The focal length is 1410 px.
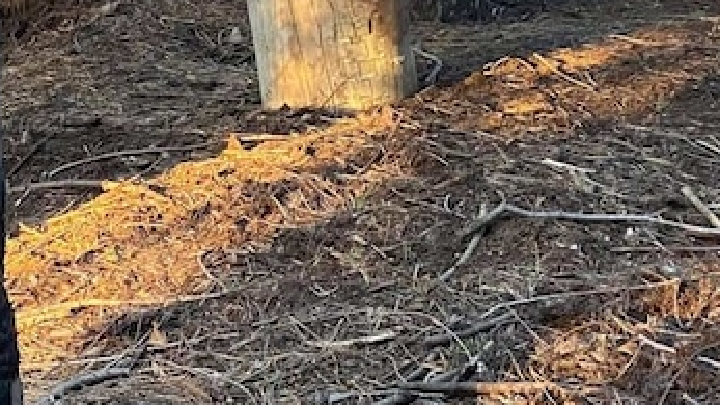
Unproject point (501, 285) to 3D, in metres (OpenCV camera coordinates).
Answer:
(0.37, 0.21, 3.71)

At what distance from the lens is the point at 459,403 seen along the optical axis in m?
3.18

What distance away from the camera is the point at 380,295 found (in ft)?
12.2

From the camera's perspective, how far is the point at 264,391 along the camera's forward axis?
3.29 meters

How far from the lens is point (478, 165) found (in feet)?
14.4

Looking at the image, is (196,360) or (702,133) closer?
(196,360)

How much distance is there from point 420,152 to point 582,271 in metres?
0.88

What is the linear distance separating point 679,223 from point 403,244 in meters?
0.77

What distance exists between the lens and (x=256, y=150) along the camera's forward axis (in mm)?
4647

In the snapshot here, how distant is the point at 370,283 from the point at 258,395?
2.00ft

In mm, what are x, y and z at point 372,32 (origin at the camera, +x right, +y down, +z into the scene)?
(44, -602, 4974)

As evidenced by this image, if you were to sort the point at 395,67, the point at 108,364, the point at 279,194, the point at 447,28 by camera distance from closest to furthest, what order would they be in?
the point at 108,364 < the point at 279,194 < the point at 395,67 < the point at 447,28

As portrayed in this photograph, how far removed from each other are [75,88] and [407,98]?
1336 millimetres

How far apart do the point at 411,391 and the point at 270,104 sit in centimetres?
211

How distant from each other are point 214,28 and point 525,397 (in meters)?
3.46

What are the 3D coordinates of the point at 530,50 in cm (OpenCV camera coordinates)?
(68, -61, 564)

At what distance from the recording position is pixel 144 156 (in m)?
4.75

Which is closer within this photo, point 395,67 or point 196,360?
point 196,360

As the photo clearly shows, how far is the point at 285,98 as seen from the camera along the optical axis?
5090 millimetres

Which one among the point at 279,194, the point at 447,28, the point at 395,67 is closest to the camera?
the point at 279,194

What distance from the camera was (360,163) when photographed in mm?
4458

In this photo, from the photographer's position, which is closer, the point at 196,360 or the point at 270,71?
the point at 196,360

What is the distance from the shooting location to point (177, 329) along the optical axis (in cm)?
360
